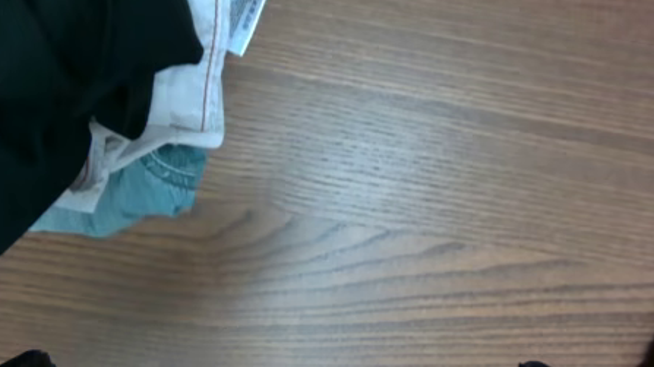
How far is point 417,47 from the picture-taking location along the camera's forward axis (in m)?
0.326

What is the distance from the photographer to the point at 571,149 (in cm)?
34.8

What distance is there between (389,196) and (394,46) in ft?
0.326

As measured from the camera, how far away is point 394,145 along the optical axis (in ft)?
1.065

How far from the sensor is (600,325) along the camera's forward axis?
1.169 ft

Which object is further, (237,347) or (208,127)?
(237,347)

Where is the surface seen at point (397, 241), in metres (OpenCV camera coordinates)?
(0.047, 0.040, 0.327)

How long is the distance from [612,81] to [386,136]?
0.166 meters

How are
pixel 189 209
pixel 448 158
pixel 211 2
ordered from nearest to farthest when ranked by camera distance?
pixel 211 2, pixel 189 209, pixel 448 158

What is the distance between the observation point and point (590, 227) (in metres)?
0.352

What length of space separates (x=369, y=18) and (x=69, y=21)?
0.201 metres

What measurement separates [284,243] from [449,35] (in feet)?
0.580

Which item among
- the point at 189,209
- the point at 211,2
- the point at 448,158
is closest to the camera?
the point at 211,2

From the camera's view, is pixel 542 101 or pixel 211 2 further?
pixel 542 101

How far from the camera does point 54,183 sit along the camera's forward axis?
0.619ft

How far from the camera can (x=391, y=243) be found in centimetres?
32.6

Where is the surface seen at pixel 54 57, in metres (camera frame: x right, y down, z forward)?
(-0.097, -0.045, 0.163)

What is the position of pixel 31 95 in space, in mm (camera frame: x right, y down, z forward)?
(-108, -32, 166)

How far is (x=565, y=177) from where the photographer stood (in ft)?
1.141

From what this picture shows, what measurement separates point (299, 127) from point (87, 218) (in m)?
0.141

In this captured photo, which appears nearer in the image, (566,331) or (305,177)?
(305,177)

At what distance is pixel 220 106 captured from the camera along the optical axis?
9.96 inches

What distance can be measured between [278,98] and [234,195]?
0.225 ft
